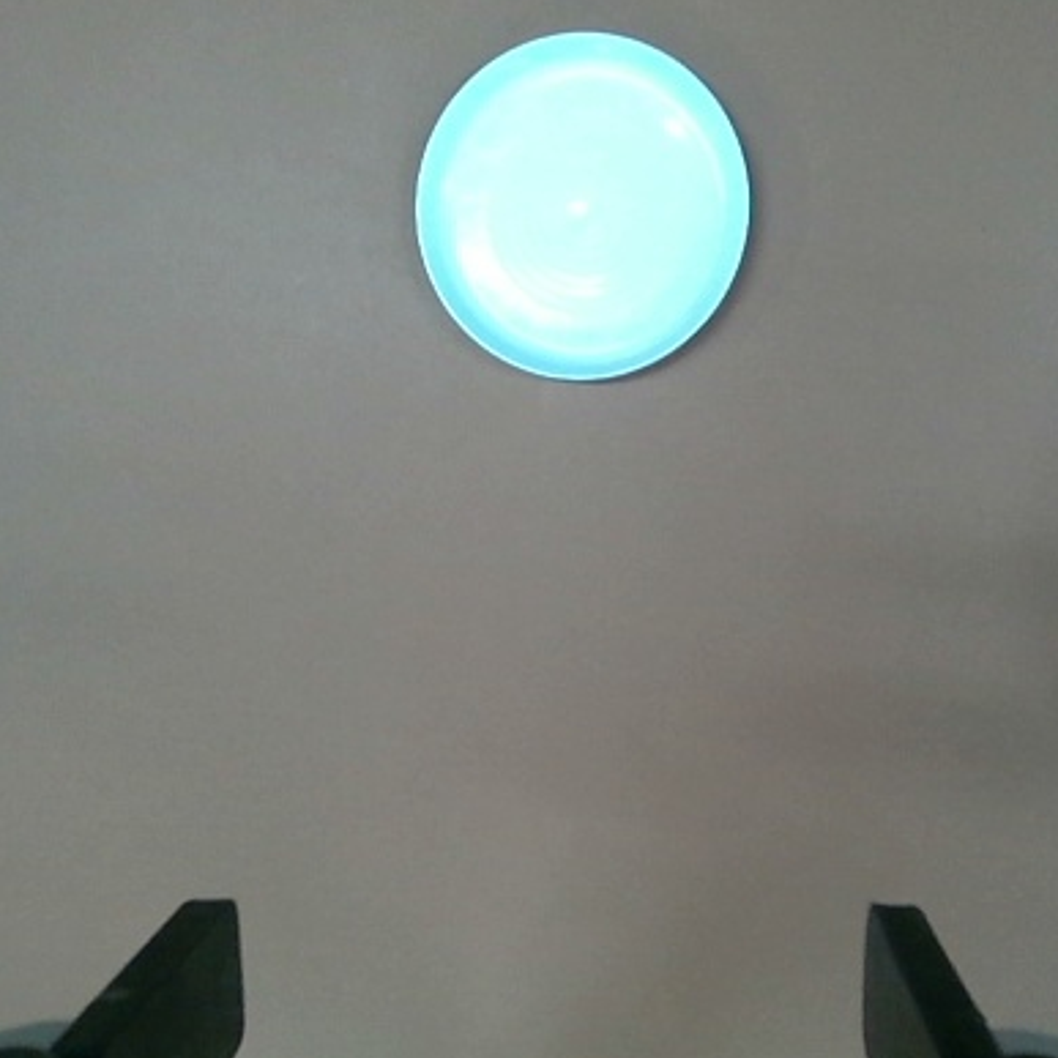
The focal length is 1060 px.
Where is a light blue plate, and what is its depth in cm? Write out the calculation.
Pixel: (583, 190)
Edge pixels: (582, 34), (582, 378)
Size in the image = 378 − 34 = 344 px
Physical size ≈ 18.5 cm
Depth = focal length × physical size / size in the image = 1060 × 18.5 / 344 = 57.0 cm
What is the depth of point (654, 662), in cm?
63.5
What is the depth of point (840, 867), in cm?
64.5
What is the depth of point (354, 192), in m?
0.607
